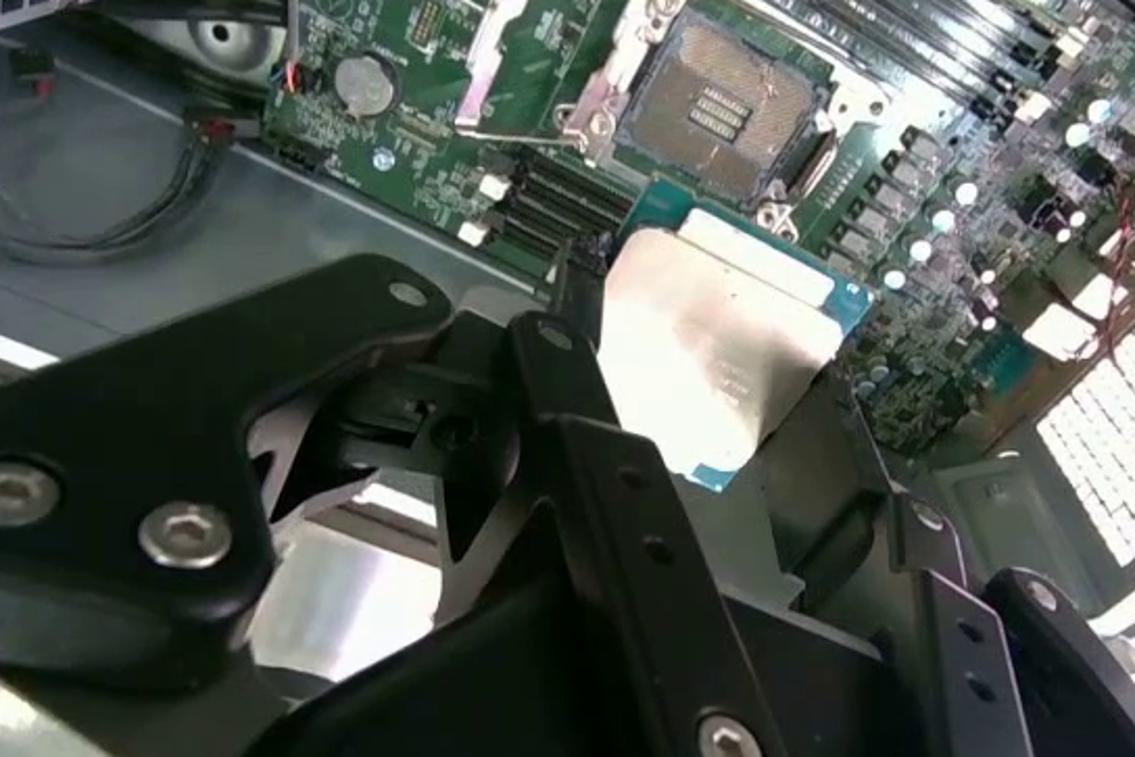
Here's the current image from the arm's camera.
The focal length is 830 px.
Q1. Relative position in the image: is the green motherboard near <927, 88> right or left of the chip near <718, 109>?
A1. Right.

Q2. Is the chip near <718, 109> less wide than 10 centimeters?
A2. Yes.

